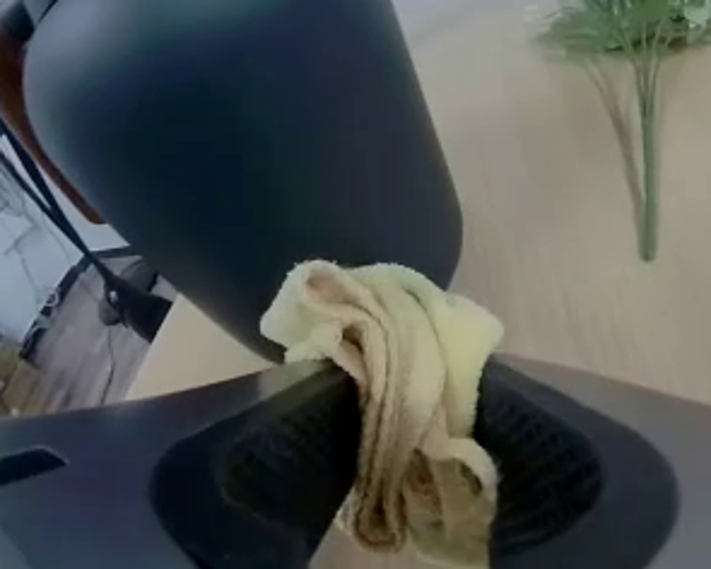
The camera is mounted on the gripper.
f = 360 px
Between the spot at pixel 707,276 and the kettle at 218,34, which is nearer the lens? Return JSON.
=> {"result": "kettle at 218,34"}
Between the spot at pixel 642,198 and the bunched yellow cloth at 396,394, which is nearer the lens? Return JSON.
=> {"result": "bunched yellow cloth at 396,394"}
Between the spot at pixel 642,191 and the spot at pixel 519,493, which is nearer the lens? Return JSON.
=> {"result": "spot at pixel 519,493"}
Between the spot at pixel 524,242 and the spot at pixel 225,312, which is nearer the lens? Return JSON.
=> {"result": "spot at pixel 225,312"}
